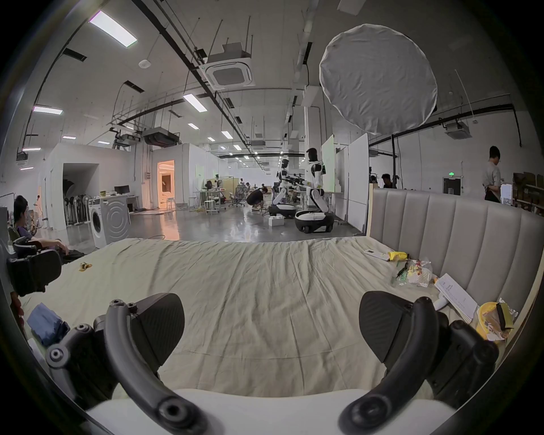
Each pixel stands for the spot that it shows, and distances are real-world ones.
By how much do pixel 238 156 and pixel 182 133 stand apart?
10.127 feet

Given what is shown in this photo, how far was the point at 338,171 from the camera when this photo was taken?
3850 millimetres

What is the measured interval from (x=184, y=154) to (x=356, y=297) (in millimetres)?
7669

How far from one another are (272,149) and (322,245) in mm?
7233

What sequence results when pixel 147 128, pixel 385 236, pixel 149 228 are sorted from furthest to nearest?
pixel 147 128 > pixel 149 228 > pixel 385 236

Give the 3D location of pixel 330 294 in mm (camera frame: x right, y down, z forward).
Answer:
(193, 255, 475)

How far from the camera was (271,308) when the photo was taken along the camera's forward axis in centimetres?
43.0

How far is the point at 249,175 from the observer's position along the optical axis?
7.087 meters

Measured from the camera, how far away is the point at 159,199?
20.258 ft

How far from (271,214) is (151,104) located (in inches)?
258.18

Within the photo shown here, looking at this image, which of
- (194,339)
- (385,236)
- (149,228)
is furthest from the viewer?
(149,228)

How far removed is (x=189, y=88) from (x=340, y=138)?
19.918 feet

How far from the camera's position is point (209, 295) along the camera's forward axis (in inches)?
18.52

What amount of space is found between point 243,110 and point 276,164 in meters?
2.984

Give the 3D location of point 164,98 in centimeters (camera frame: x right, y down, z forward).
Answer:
(-405.7, -449.8, 402.0)

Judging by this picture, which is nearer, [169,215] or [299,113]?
[169,215]

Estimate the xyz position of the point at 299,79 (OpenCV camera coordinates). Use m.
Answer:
(0.830, -4.256, 3.684)

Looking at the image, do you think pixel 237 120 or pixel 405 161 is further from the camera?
pixel 237 120

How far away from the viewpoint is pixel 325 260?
2.385 feet

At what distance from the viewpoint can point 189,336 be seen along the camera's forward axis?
29.1 centimetres

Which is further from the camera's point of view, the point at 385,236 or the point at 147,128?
the point at 147,128

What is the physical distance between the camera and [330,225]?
110.79 inches

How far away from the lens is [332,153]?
3.642m
